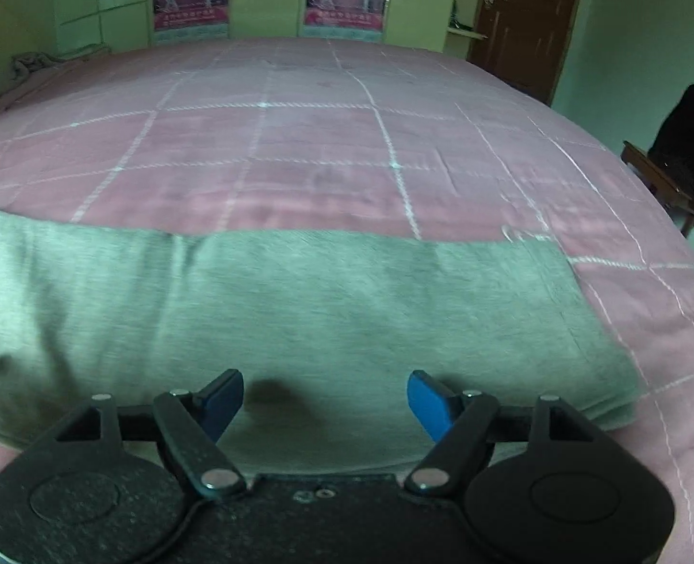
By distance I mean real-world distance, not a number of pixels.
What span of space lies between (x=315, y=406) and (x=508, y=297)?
0.453ft

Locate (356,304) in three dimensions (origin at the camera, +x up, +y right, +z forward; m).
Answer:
(-0.012, 0.005, 0.199)

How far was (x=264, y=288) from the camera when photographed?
0.20 m

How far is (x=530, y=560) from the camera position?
0.110 ft

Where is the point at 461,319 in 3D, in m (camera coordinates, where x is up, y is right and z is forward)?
(-0.021, 0.067, 0.201)

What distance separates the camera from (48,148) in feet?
1.12

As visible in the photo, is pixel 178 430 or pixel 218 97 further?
pixel 218 97

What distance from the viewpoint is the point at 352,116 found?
1.389 ft

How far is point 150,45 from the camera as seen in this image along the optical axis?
4.123ft

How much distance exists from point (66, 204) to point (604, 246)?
536 mm

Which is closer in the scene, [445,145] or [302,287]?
[302,287]

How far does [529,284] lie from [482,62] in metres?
2.50

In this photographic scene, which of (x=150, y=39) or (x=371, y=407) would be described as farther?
(x=150, y=39)

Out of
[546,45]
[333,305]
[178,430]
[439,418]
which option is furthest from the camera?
[546,45]

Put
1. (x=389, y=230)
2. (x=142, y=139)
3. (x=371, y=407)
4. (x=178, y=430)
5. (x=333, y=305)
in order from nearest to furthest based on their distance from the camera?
(x=178, y=430)
(x=371, y=407)
(x=333, y=305)
(x=389, y=230)
(x=142, y=139)

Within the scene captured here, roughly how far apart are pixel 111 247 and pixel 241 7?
165.6 cm

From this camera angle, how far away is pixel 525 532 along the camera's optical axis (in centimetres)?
3.9

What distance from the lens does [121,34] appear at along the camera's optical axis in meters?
1.16

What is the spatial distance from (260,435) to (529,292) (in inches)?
7.27

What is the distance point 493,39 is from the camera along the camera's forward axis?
6.200ft

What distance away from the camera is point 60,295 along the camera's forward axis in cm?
17.7

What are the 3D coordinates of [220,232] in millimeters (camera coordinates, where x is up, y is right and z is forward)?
(36, -91, 246)

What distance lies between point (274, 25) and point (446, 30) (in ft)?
2.86
